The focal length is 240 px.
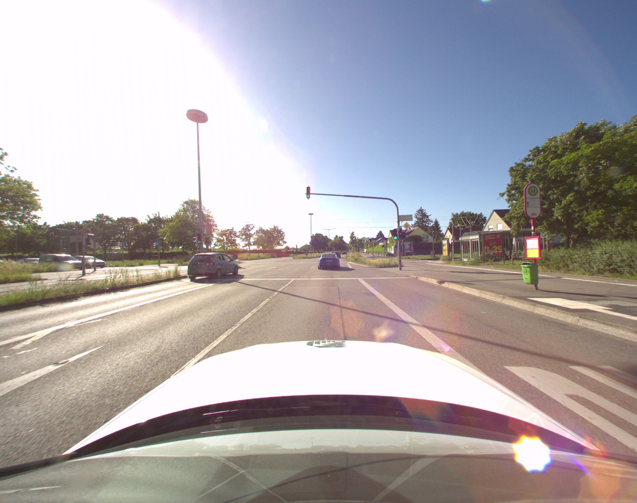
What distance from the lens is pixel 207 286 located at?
1050 centimetres

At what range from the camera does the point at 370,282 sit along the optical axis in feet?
37.6

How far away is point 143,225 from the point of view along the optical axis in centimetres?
5938

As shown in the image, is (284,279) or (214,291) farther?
(284,279)

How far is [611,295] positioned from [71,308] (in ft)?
49.4

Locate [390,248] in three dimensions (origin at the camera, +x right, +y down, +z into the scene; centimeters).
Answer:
(1547, -34, 5466)

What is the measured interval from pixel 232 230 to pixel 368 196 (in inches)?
2420

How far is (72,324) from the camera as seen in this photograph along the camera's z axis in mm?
5001

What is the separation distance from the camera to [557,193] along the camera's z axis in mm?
11935

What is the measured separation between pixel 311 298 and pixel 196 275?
28.7 feet

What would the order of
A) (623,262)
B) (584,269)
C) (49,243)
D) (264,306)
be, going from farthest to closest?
(49,243) > (584,269) > (623,262) > (264,306)

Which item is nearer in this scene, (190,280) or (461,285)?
(461,285)

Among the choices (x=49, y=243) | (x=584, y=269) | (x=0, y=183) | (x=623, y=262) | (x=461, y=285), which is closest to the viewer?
(x=461, y=285)

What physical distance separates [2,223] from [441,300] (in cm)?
3691

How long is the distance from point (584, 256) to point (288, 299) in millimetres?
14129

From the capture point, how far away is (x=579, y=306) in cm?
539

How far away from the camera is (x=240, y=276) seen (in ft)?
49.1

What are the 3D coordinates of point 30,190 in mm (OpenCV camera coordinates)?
(-28323, -5689, 23062)

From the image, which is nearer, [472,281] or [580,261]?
[472,281]

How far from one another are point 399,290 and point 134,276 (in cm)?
1328

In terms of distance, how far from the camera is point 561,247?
14.1 metres

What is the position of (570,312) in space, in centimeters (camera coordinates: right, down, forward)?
(518, 128, 498)

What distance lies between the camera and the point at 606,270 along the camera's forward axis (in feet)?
35.0
